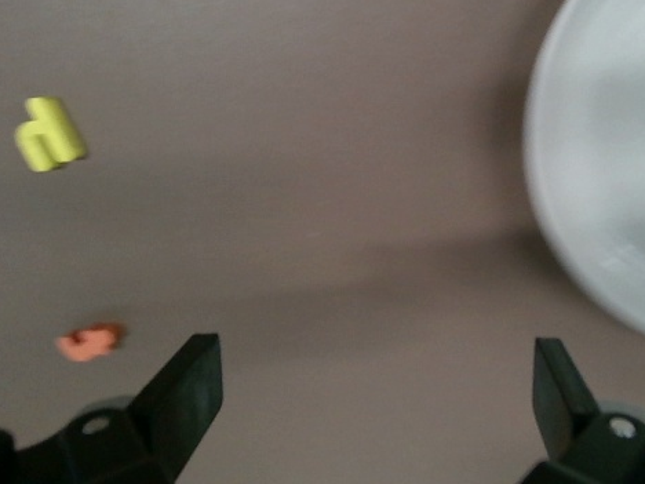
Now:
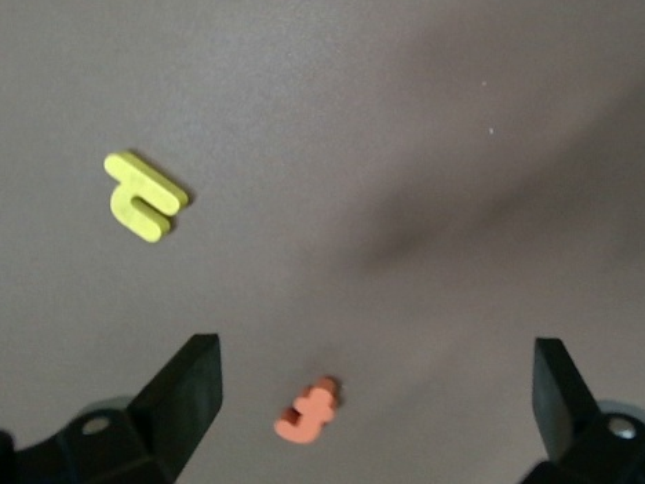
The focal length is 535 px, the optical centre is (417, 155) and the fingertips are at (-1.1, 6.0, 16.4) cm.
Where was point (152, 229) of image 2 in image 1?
[39, 164]
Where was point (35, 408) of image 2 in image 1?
out of view
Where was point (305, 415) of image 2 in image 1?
[86, 342]
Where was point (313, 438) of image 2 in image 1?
[85, 361]
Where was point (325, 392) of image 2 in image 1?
[111, 334]
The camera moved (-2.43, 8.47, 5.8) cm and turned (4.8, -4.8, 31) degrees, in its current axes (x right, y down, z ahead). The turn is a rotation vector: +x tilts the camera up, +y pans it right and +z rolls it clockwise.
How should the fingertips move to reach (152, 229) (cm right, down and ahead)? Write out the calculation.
Match in image 1: (39, 164)
Lens distortion: small
Without the rotation = (39, 164) rotated by (-4.8, 4.8, -31) degrees = (161, 382)
Disparity in y = 382 - 229 = 153 px
Pixels from centre = 382 - 155 = 227 px
Depth = (focal length * move down - pixels from centre * move ahead) / disparity = (535 * 8.47 - 227 * 5.8) / 153 = (4531.45 - 1316.6) / 153 = 3214.85 / 153 = 21.0 cm
Right of the camera = (x - centre x) * depth / focal length = (152 - 417) * 21.0 / 535 = -10.4 cm
Down from the camera = (y - centre y) * depth / focal length = (229 - 155) * 21.0 / 535 = 2.9 cm
Offset = (right, down, depth) - fingertips = (-10.4, 2.9, 21.0) - (-1.1, 6.0, 16.4) = (-9.3, -3.1, 4.6) cm
Would the fingertips close on that exact spot? no
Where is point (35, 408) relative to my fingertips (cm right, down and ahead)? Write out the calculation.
Match in image 1: out of view, so can't triangulate
Depth: about 23.9 cm
Right of the camera: about -17.3 cm
Down from the camera: about 11.5 cm
Offset = (right, down, depth) - fingertips = (-17.3, 11.5, 23.9) - (-1.1, 6.0, 16.4) = (-16.2, 5.5, 7.5) cm
Would the fingertips close on that exact spot? no
